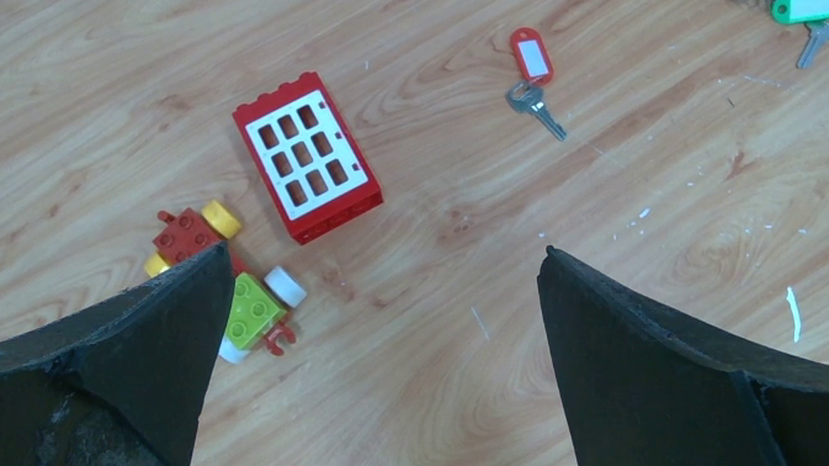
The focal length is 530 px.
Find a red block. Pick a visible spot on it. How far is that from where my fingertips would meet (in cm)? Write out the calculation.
Where the fingertips would meet: pixel (385, 258), depth ≈ 14.9 cm
Red block: pixel (309, 160), depth ≈ 34.5 cm
Ahead = object depth - fingertip depth = 34.5 - 14.9 = 19.6 cm
Right of the fingertips ≈ -5.1 cm
Down from the fingertips ≈ -4.0 cm
Total distance = sqrt(ahead^2 + right^2 + down^2) = sqrt(19.6^2 + (-5.1)^2 + (-4.0)^2) = 20.6 cm
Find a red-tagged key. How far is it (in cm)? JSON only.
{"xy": [527, 43], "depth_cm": 38.8}
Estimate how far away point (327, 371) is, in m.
0.34
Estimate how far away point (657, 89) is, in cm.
37.6
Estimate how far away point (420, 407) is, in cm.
32.8
